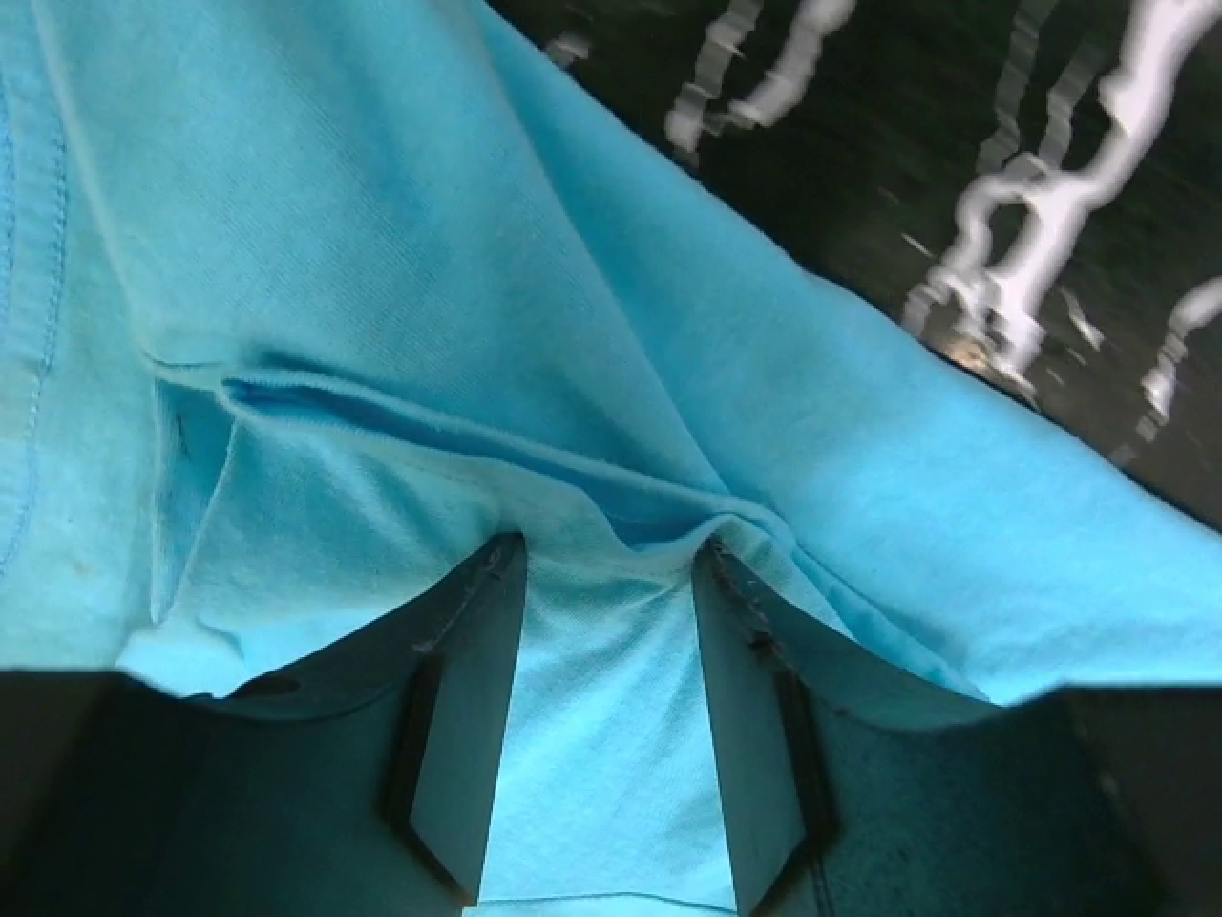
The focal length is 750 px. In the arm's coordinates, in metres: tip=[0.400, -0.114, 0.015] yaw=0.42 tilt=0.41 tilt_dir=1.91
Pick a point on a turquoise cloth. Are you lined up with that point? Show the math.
Turquoise cloth: at (358, 306)
Where the gripper would land: (604, 562)
Error right in the picture ≈ -0.041 m
Error up in the picture ≈ 0.052 m
Picture right, in the arm's axes = (cos(yaw), sin(yaw)) = (cos(0.42), sin(0.42)) = (0.913, 0.408)
Picture up, in the arm's axes = (-sin(yaw), cos(yaw)) = (-0.408, 0.913)
Move = error right × picture right + error up × picture up = -0.041 × (0.913, 0.408) + 0.052 × (-0.408, 0.913) = (-0.059, 0.031) m
Target = tip + move = (0.400, -0.114) + (-0.059, 0.031) = (0.341, -0.083) m
Length of the move = √((-0.059)² + 0.031²) = 0.067 m
Lined up (within 0.02 m)? 0.067 ≥ 0.02, so no
